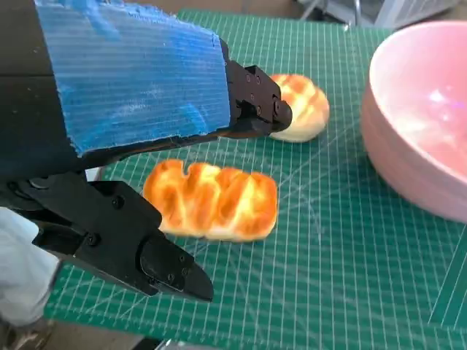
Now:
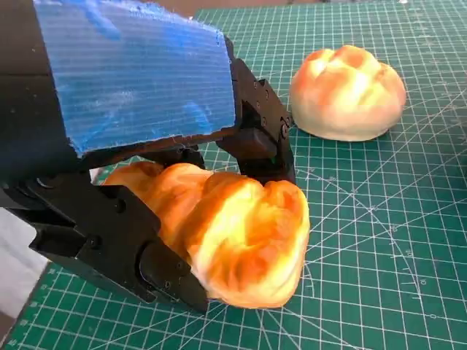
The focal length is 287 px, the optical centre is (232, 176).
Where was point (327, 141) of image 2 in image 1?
[276, 142]
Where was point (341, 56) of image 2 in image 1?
[289, 83]
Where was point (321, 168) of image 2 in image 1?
[271, 160]
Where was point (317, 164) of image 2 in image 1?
[269, 157]
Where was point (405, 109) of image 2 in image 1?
[330, 120]
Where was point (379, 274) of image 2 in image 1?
[299, 226]
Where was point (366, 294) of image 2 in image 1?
[291, 237]
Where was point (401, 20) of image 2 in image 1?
[340, 44]
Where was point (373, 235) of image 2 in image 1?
[299, 204]
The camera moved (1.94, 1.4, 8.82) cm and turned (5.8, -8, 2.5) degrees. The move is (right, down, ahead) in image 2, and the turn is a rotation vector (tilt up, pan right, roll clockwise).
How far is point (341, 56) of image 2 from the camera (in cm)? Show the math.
In image 1: (289, 83)
Lens distortion: small
Corrected for the turn = (289, 83) rotated by (-5.8, 8, -2.5) degrees = (326, 108)
Parallax in y = 108 - 56 = 52 px
Pixels from centre = 108 - 176 = -68 px
Depth = (focal length × move down - pixels from centre × move ahead) / parallax = (287 × 1.4 - (-68) × 8.82) / 52 = (401.8 - (-599.76)) / 52 = 1001.56 / 52 = 19.3 cm
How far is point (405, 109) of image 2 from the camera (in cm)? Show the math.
In image 1: (330, 120)
Lens distortion: small
Corrected for the turn = (330, 120) rotated by (-5.8, 8, -2.5) degrees = (373, 142)
Parallax in y = 142 - 109 = 33 px
Pixels from centre = 142 - 176 = -34 px
Depth = (focal length × move down - pixels from centre × move ahead) / parallax = (287 × 1.4 - (-34) × 8.82) / 33 = (401.8 - (-299.88)) / 33 = 701.68 / 33 = 21.3 cm
